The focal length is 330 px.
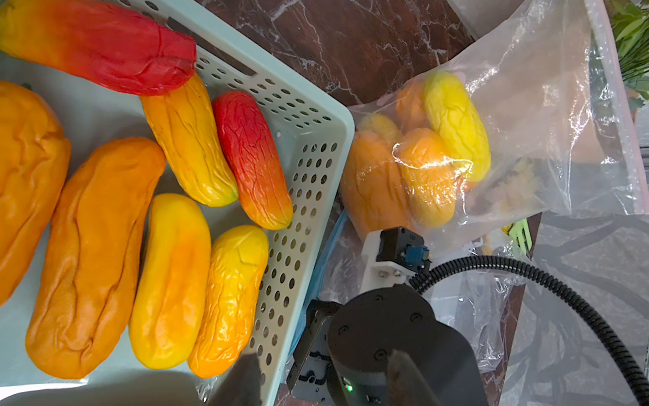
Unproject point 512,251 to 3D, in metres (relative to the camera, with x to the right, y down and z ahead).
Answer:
(0.359, 0.085, 0.630)

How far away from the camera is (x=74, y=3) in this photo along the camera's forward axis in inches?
7.41

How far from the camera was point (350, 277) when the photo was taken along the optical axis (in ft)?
1.34

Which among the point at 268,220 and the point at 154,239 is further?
the point at 268,220

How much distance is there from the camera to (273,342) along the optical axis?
0.28 meters

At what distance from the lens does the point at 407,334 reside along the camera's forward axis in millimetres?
165

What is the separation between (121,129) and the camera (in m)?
0.25

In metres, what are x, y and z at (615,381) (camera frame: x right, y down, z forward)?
(0.528, 0.302, 0.610)

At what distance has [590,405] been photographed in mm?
624

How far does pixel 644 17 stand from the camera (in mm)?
305

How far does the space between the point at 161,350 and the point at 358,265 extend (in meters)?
0.24

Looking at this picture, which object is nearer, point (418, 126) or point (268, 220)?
point (268, 220)

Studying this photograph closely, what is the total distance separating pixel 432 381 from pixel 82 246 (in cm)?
21.8

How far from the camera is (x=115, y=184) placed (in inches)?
8.74

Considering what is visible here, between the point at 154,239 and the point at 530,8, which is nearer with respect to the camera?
the point at 154,239

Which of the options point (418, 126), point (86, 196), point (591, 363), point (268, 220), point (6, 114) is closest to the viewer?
point (6, 114)

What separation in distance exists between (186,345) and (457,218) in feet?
0.91

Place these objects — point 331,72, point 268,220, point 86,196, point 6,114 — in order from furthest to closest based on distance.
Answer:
point 331,72, point 268,220, point 86,196, point 6,114

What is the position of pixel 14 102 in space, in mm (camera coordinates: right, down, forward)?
(-178, -54, 184)

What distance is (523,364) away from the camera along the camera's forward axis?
72.1 cm

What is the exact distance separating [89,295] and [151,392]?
0.12 metres

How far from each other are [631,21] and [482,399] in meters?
0.37

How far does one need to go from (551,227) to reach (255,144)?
2.554 ft
